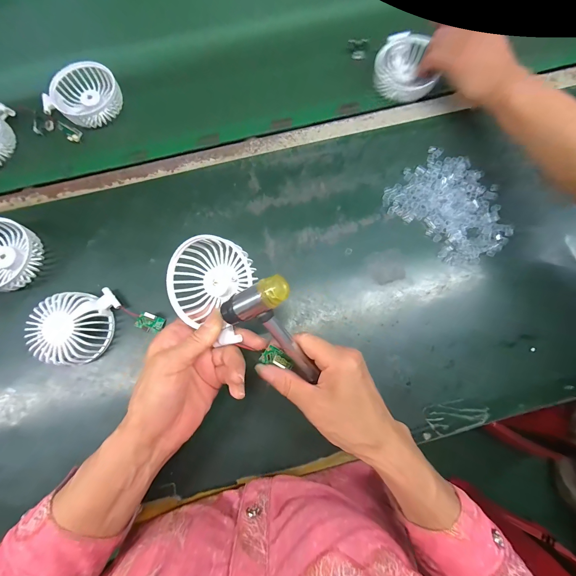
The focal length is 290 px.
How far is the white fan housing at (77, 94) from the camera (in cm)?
41.4
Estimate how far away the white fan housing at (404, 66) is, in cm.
42.1
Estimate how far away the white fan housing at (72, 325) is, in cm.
34.3
